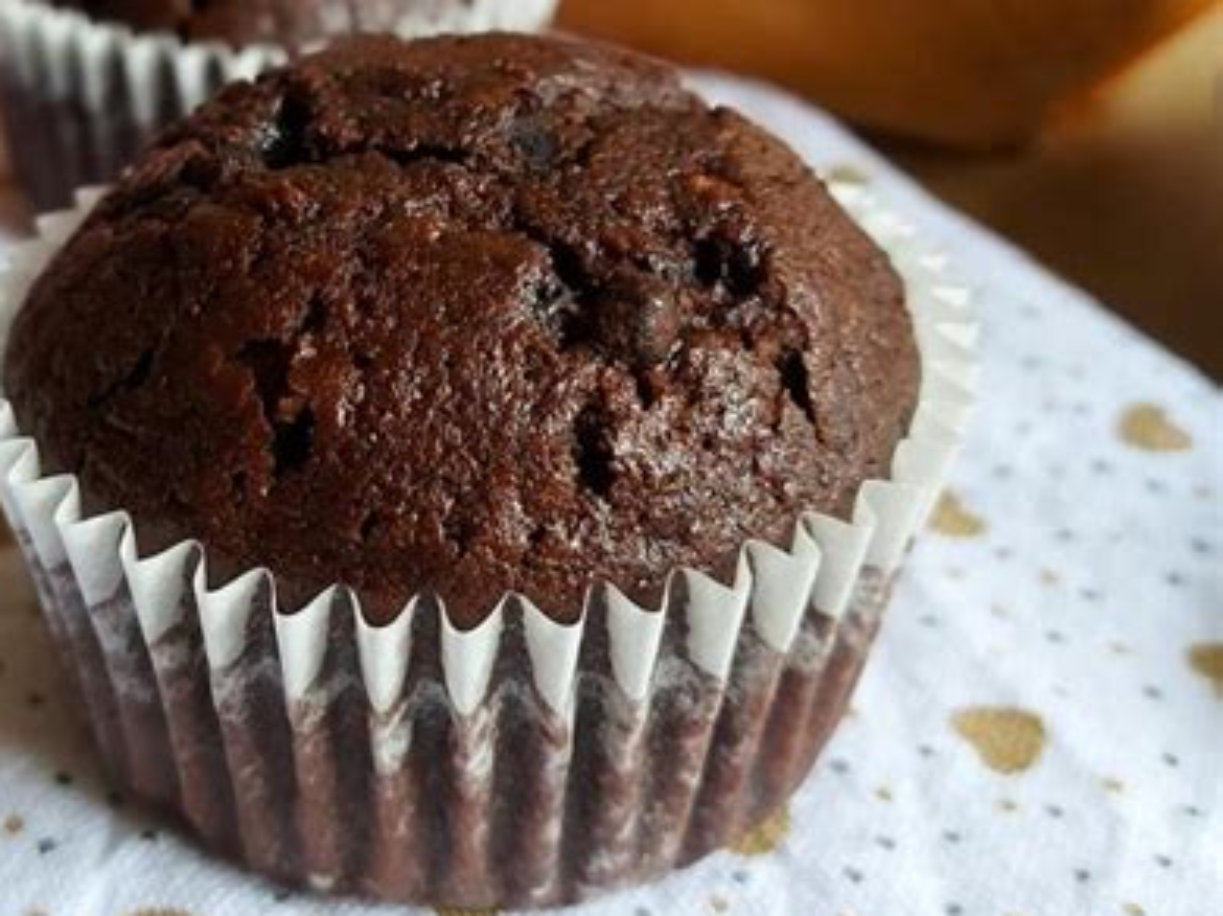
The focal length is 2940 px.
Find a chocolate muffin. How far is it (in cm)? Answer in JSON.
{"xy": [465, 468], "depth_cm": 19.4}
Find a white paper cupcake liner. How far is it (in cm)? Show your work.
Position in the image: (481, 697)
Opposite edges: (76, 679), (867, 650)
Apparent span = √((867 - 76)² + (679 - 650)²) = 792 px
Actual span ≈ 5.5 cm
Depth = focal length × actual span / apparent span = 2940 × 5.5 / 792 = 20.4 cm
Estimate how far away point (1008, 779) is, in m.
0.221
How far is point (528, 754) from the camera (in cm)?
20.1
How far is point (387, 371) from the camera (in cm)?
19.6
